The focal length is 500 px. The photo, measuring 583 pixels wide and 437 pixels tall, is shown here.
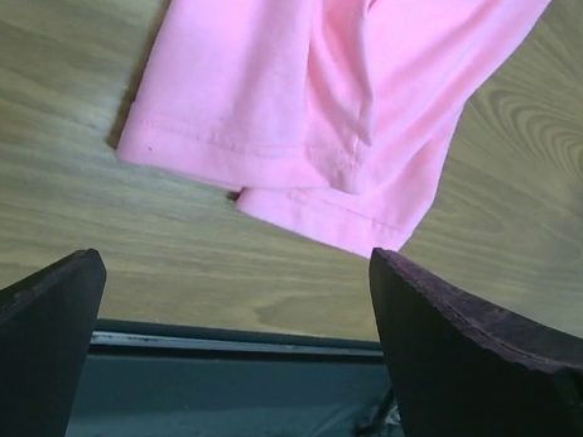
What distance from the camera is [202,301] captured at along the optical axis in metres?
0.263

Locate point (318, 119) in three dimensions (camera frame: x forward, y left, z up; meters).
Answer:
(0.238, -0.013, 0.048)

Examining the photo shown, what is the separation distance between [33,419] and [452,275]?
33.5 cm

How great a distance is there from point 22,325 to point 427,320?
0.279ft

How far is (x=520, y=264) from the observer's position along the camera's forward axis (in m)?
0.437

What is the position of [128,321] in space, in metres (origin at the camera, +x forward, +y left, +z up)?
(0.243, 0.082, -0.052)

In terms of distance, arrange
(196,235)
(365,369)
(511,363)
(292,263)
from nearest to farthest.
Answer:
(511,363)
(196,235)
(292,263)
(365,369)

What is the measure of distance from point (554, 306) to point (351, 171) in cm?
37.7

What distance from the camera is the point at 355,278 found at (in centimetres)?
32.3

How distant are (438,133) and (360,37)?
8.8 cm

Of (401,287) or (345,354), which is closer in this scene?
(401,287)

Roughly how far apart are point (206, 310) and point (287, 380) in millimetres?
96

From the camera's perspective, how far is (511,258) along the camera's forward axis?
0.423 metres

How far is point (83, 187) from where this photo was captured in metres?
0.199

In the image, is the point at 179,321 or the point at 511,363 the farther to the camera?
the point at 179,321

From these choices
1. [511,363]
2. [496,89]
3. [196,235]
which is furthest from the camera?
[496,89]

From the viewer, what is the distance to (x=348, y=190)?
25.4 cm

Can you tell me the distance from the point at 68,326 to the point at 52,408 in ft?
0.064

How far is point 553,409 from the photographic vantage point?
0.065 metres

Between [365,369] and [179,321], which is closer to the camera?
[179,321]

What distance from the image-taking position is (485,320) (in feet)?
0.307

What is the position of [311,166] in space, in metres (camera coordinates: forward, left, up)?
(0.250, -0.009, 0.026)

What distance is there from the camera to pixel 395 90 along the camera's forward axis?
25.6cm
